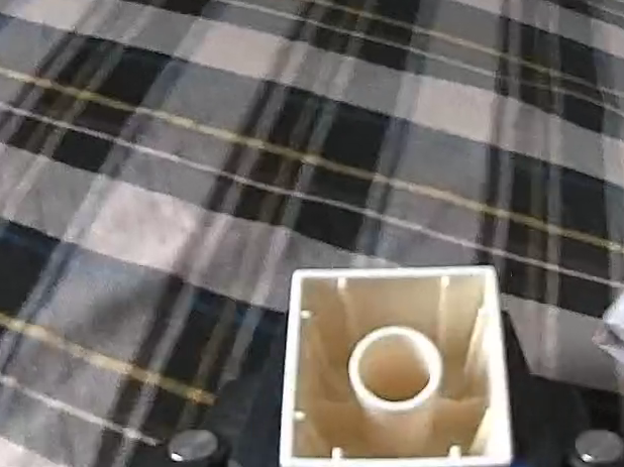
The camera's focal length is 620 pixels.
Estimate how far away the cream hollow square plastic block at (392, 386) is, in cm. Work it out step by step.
Actual size ≈ 3.2 cm
Edge pixels: (283, 388), (505, 384)
Size in pixels = √((505 − 283)² + (388 − 384)²) = 222 px
Depth = focal length × actual size ÷ size in pixels = 620 × 3.2 ÷ 222 = 8.9 cm
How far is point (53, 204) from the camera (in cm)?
13.6
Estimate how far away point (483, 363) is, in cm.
9.0
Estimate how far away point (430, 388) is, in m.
0.084
